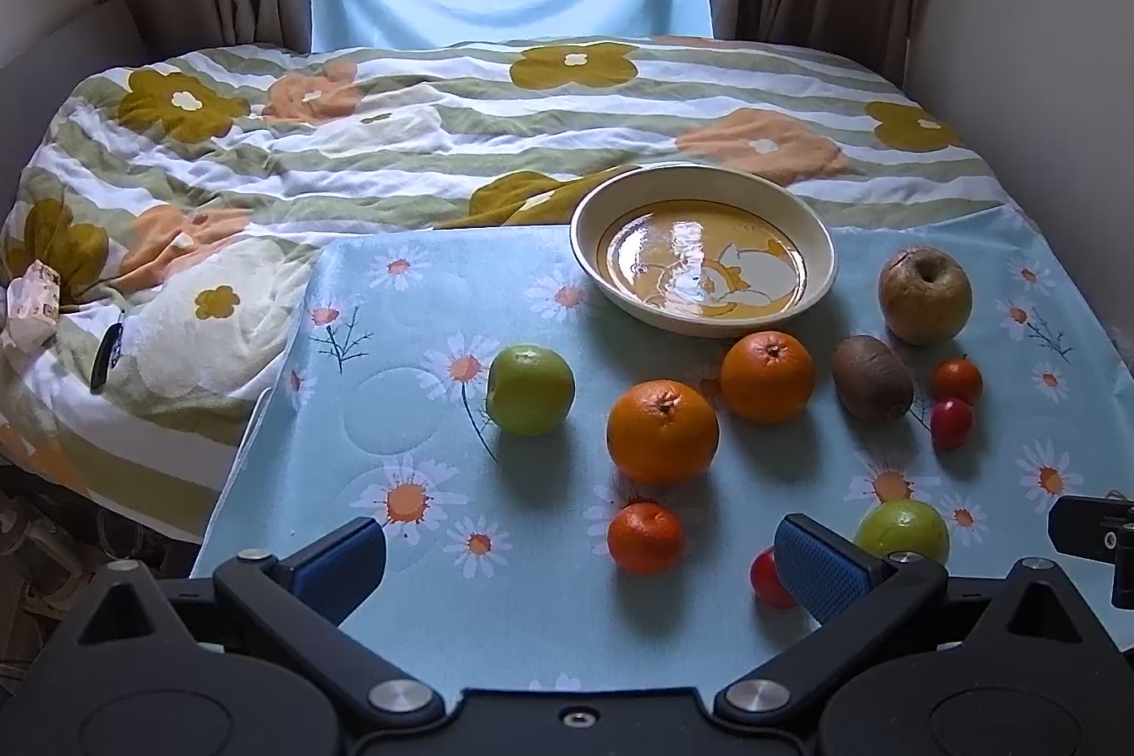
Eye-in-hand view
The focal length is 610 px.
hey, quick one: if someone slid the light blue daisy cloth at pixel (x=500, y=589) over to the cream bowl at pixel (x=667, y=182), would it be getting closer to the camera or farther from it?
farther
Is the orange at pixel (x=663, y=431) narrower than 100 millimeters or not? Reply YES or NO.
YES
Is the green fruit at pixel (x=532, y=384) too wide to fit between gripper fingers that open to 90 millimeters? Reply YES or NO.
NO
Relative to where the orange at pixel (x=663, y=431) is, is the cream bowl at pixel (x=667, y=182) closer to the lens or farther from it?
farther
